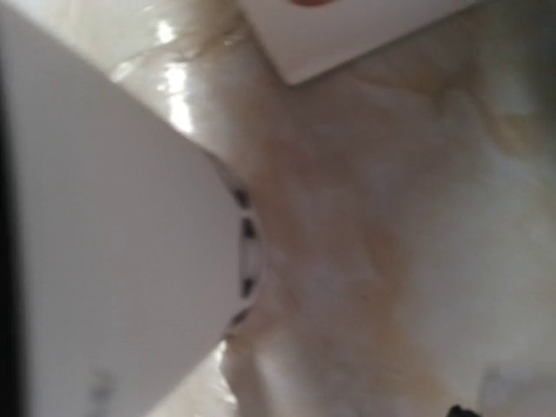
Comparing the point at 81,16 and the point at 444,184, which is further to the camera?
the point at 81,16

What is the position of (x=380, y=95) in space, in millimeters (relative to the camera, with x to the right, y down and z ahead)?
(30, -32, 121)

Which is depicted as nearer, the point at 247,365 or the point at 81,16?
the point at 247,365

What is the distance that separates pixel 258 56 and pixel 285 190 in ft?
0.139

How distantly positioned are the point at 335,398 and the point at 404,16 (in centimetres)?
11.2

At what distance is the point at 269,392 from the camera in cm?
12.4

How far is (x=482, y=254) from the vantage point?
0.367ft

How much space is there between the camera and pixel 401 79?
0.393ft

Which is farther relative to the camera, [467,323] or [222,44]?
[222,44]

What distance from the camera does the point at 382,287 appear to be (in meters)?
0.118

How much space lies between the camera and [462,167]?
0.114m

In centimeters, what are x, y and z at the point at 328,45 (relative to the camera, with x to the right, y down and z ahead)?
(1.6, -4.8, 12.6)

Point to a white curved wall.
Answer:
(113,261)

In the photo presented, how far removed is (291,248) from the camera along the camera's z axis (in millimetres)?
125

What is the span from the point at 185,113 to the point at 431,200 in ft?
0.257

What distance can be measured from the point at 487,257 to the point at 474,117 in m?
0.038

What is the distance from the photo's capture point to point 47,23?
0.507 feet

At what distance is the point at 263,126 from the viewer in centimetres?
13.0
